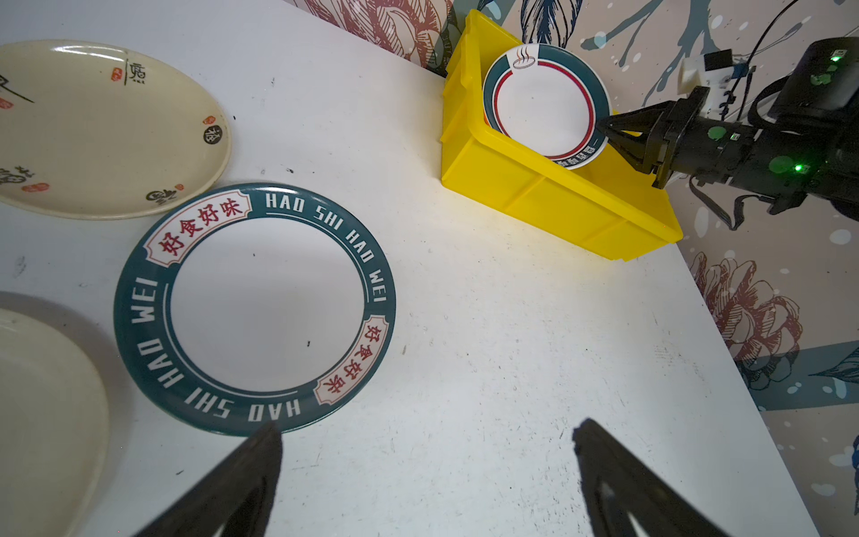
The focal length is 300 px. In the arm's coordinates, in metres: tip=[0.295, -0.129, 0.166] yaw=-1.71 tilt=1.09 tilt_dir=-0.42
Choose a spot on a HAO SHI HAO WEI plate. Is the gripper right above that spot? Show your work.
HAO SHI HAO WEI plate: pixel (255, 304)
Where the gripper would land: (322, 447)
Error right in the image ≈ -0.066 m
Error up in the image ≈ 0.087 m
Image right, in the arm's axes = (cos(yaw), sin(yaw)) = (cos(-1.71), sin(-1.71)) = (-0.139, -0.990)
Image up, in the arm's axes = (-sin(yaw), cos(yaw)) = (0.990, -0.139)
Move = error right × image right + error up × image up = -0.066 × (-0.139, -0.990) + 0.087 × (0.990, -0.139) = (0.095, 0.053) m
Target = tip + move = (0.295, -0.129) + (0.095, 0.053) = (0.390, -0.076) m
Length of the move = √(0.095² + 0.053²) = 0.109 m
Lined up (within 0.02 m)? 0.109 ≥ 0.02, so no
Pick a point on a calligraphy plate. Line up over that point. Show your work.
Calligraphy plate: pixel (114, 133)
Where the gripper would land: (322, 447)
Error right in the image ≈ -0.191 m
Error up in the image ≈ 0.191 m
Image right, in the arm's axes = (cos(yaw), sin(yaw)) = (cos(-1.71), sin(-1.71)) = (-0.139, -0.990)
Image up, in the arm's axes = (-sin(yaw), cos(yaw)) = (0.990, -0.139)
Move = error right × image right + error up × image up = -0.191 × (-0.139, -0.990) + 0.191 × (0.990, -0.139) = (0.216, 0.163) m
Target = tip + move = (0.295, -0.129) + (0.216, 0.163) = (0.511, 0.034) m
Length of the move = √(0.216² + 0.163²) = 0.271 m
Already lined up (within 0.02 m)? 0.271 ≥ 0.02, so no
